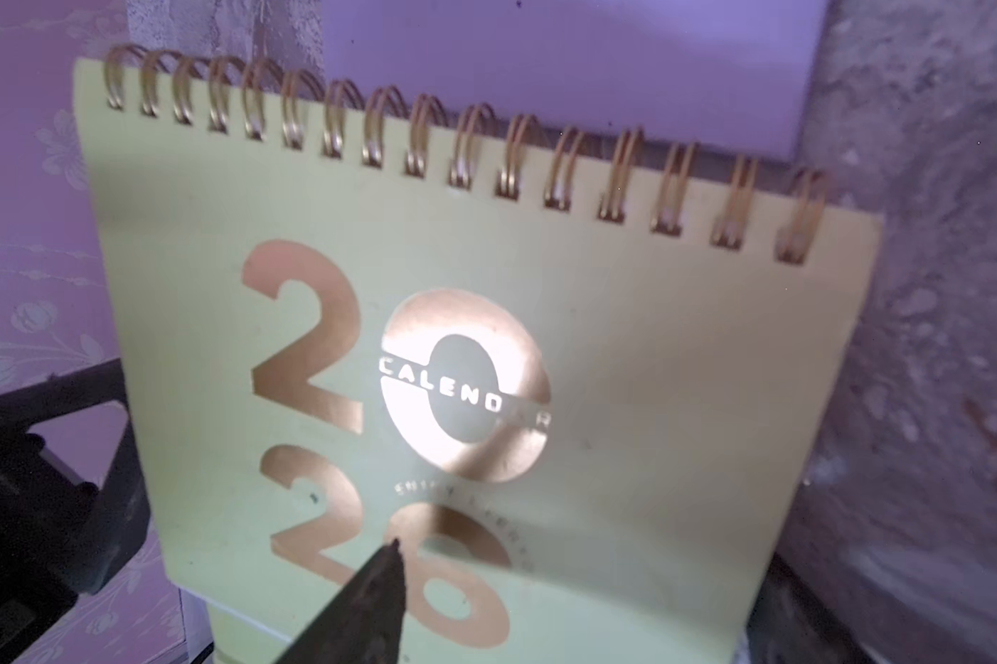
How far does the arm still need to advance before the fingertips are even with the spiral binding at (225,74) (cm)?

3.7

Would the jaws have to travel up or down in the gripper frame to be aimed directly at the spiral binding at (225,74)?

up

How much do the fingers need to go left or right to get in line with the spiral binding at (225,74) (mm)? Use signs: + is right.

-66

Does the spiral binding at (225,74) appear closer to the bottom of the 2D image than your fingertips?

no

